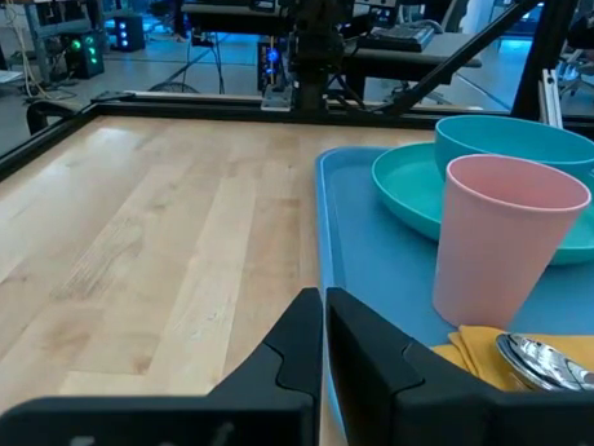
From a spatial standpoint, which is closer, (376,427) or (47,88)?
(376,427)

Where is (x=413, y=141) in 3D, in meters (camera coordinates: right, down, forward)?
(0.181, -0.127, 0.660)

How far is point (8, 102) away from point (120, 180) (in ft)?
12.47

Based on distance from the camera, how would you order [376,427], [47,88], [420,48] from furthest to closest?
[47,88]
[420,48]
[376,427]

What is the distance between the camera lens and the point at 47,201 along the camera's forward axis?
43.8cm

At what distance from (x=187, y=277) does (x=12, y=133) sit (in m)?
3.18

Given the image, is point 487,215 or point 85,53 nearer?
point 487,215

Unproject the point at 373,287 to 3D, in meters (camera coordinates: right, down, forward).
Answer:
(0.063, 0.053, 0.345)

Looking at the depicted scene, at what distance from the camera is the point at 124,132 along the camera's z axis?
63.2cm

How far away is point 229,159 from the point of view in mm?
562

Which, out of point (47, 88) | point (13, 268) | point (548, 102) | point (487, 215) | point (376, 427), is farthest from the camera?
point (47, 88)

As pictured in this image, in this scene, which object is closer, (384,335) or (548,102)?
(384,335)

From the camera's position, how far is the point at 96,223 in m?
0.41

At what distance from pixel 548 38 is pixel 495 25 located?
0.09m

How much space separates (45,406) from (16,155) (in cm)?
58.0

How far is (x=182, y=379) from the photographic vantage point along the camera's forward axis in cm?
25.5

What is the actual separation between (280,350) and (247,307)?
9.88 inches

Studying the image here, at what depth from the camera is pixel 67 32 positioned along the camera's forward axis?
378.7cm

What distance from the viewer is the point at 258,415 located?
0.114 feet

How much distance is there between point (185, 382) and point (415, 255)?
0.762ft

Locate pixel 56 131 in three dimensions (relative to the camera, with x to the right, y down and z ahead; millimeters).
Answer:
(-345, -131, 583)

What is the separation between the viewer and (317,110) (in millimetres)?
714

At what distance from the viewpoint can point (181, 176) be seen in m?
0.51
